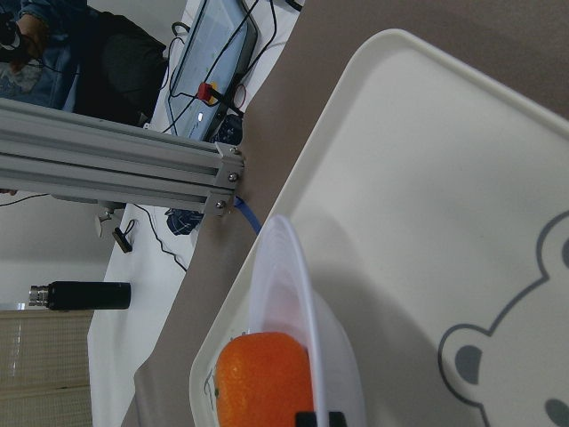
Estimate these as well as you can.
<question>What's the distance to the surface at (x=78, y=300) from the camera position?</question>
<answer>Approx. 0.995 m</answer>
<question>distance from camera to the surface at (x=184, y=148)?</question>
<answer>Approx. 0.361 m</answer>
<question>For this image, determine the depth of the surface at (x=237, y=280).</question>
<answer>Approx. 0.361 m</answer>
<question>Compute the depth of the surface at (x=313, y=348) in camera coordinates.</question>
<answer>Approx. 0.156 m</answer>
